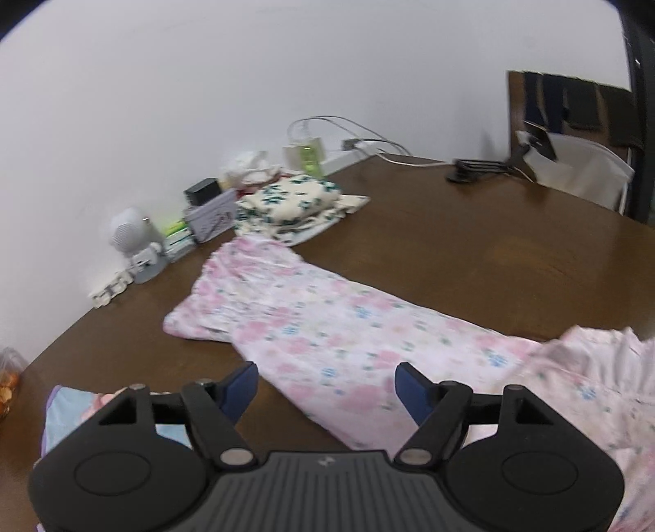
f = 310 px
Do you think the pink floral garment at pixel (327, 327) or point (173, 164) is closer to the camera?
The pink floral garment at pixel (327, 327)
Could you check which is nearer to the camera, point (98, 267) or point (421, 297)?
Point (421, 297)
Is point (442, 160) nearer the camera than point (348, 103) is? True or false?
False
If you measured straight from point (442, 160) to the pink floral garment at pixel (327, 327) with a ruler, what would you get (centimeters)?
Approx. 82.7 cm
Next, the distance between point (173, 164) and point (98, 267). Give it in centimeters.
Approx. 25.0 cm
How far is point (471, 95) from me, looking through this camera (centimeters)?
Approx. 81.0 cm
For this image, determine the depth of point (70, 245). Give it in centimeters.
Approx. 42.1 cm
